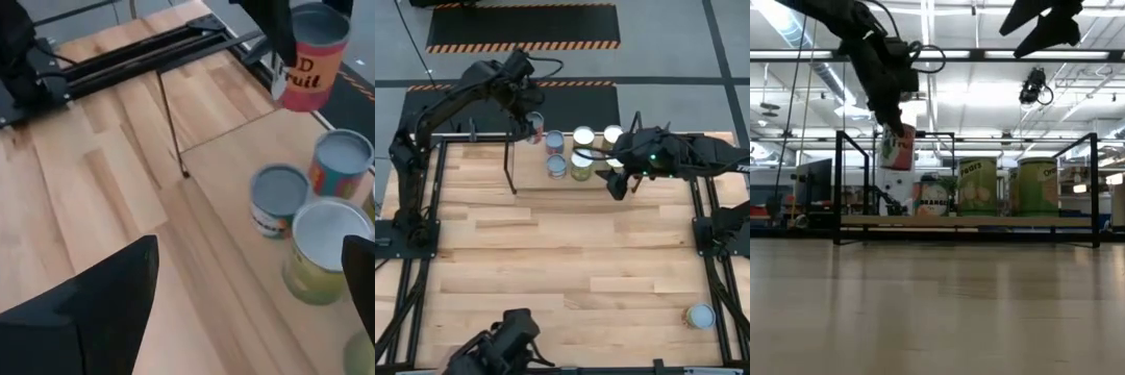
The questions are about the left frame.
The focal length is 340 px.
The orange-red can at <311, 69> lies roughly 25.3 cm from the fingertips.
